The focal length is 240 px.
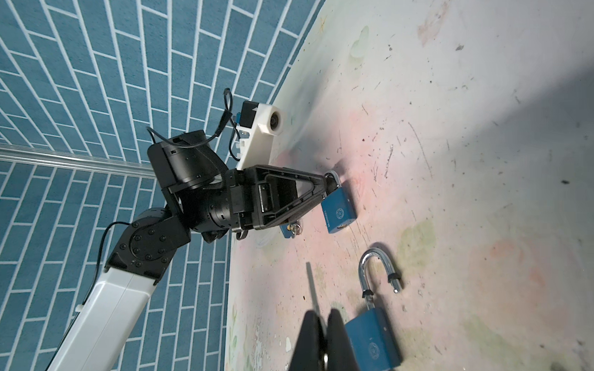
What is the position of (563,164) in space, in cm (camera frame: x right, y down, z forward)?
(12.8, -1.0, 10.3)

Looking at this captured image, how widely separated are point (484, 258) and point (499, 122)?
0.07 m

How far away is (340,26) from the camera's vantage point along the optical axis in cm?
32.3

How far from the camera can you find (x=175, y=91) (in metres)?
0.56

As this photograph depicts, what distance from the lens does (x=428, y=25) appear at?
187mm

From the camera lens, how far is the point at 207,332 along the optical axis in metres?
0.78

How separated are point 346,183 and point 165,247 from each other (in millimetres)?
215

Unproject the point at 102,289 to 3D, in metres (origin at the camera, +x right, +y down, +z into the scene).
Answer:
(-0.202, 0.101, 0.273)

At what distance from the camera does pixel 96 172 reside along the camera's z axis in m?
0.81

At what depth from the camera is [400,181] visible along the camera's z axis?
193mm

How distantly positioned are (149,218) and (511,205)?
32.2 cm

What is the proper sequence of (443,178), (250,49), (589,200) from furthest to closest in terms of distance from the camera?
(250,49) → (443,178) → (589,200)

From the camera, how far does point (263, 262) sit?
0.49 meters

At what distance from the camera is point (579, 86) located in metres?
0.10

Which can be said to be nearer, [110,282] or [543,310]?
[543,310]

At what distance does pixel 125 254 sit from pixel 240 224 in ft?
0.41

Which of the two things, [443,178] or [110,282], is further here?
[110,282]

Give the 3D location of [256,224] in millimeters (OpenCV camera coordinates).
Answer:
(-41, 40, 263)

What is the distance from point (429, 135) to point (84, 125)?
808mm

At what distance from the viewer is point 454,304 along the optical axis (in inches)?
5.58

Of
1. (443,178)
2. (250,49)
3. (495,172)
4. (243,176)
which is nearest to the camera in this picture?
(495,172)

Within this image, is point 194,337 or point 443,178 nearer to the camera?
point 443,178

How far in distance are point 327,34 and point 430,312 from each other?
1.167 feet
